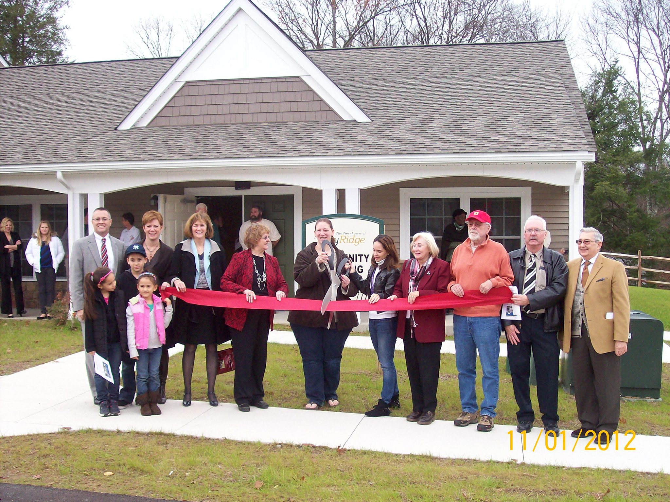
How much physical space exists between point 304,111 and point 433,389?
6975mm

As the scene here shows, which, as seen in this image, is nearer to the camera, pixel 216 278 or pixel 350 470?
pixel 350 470

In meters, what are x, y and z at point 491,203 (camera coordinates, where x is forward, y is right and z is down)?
(11.46, 2.97, -0.89)

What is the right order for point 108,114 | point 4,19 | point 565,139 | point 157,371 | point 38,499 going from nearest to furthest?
point 38,499
point 157,371
point 565,139
point 108,114
point 4,19

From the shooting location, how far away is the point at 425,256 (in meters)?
5.40

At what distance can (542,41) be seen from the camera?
13.8 meters

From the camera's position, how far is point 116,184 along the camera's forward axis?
10688mm

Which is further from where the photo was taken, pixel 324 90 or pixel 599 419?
pixel 324 90

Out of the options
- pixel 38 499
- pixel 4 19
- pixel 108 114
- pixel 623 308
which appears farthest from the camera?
pixel 4 19

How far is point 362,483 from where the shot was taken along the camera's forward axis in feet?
13.6

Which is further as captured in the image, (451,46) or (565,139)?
(451,46)

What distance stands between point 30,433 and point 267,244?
266 cm

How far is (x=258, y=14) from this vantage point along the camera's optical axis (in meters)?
11.1

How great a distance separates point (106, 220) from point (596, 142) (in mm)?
23659

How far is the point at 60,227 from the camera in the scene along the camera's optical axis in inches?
518

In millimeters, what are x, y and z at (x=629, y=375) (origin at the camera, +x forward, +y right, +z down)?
(6320, 3078, 1300)

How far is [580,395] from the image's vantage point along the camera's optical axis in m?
5.04

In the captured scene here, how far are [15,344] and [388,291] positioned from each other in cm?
622

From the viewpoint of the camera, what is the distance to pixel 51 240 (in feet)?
35.8

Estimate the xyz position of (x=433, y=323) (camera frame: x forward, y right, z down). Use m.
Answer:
(5.33, 0.87, 0.64)

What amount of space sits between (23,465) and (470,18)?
101 ft

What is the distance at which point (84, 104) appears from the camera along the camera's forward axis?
43.8ft

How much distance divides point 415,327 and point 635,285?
1865cm
